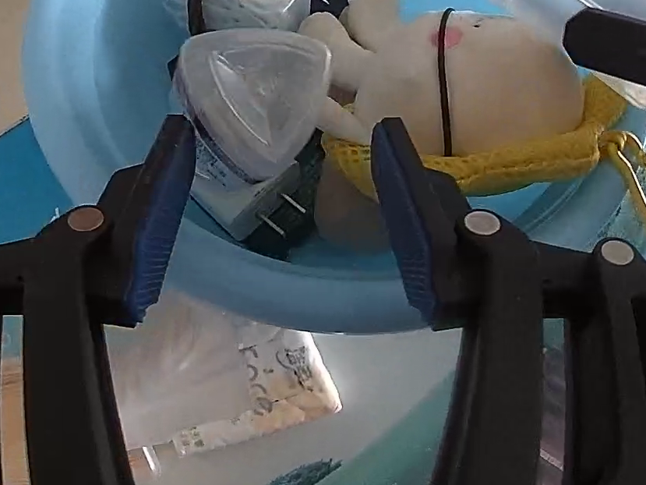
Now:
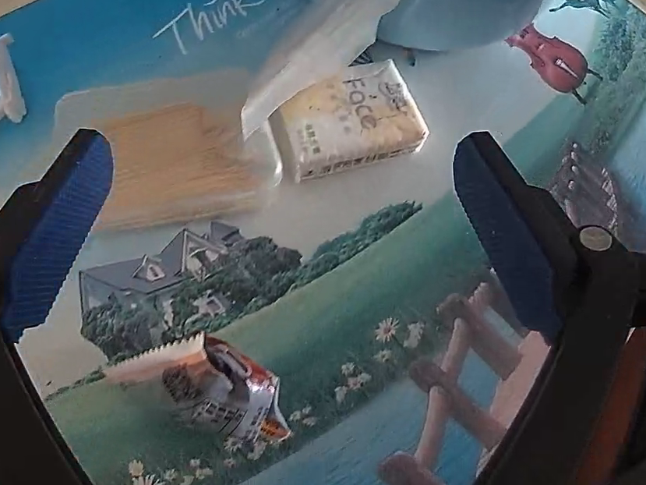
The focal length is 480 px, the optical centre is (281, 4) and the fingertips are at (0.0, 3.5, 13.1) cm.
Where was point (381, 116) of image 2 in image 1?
[278, 397]
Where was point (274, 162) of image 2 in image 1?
[149, 463]
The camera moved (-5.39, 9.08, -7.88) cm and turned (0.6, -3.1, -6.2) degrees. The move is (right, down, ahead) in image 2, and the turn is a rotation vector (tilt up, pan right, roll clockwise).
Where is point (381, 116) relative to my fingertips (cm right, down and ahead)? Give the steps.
In image 1: (278, 397)
Lens distortion: too large to triangulate
Estimated depth: about 20.6 cm
Right of the camera: about 4.4 cm
Down from the camera: about 5.0 cm
From the fingertips = (right, down, depth) - fingertips = (4.4, 5.0, 20.6) - (0.0, 3.5, 13.1) = (4.4, 1.5, 7.5) cm
Would the fingertips close on that exact spot? no
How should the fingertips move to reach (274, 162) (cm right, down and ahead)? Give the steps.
In image 1: (149, 463)
Lens distortion: too large to triangulate
Estimated depth: about 18.6 cm
Right of the camera: about -0.3 cm
Down from the camera: about 6.4 cm
From the fingertips = (right, down, depth) - fingertips = (-0.3, 6.4, 18.6) - (0.0, 3.5, 13.1) = (-0.3, 2.9, 5.5) cm
Would the fingertips close on that exact spot? no
